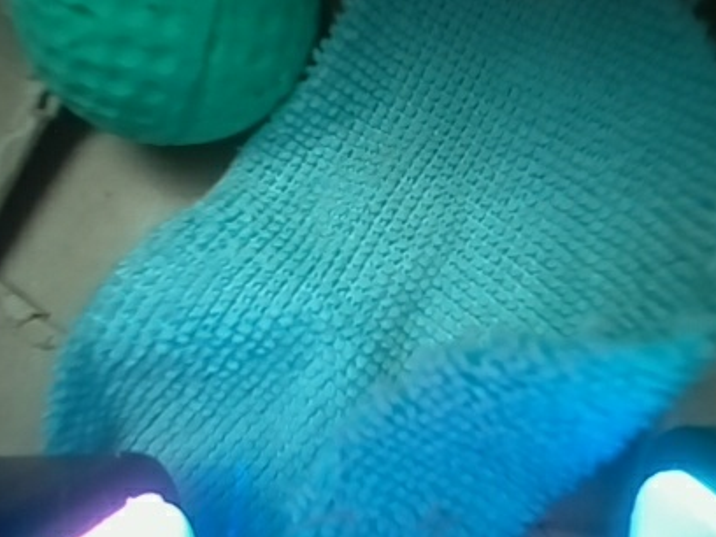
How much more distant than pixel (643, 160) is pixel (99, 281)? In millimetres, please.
21 mm

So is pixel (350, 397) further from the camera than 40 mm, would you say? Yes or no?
yes

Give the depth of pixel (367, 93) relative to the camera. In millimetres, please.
79 mm

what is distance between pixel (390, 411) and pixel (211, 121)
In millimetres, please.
43 mm

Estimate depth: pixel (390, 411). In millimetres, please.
74 mm

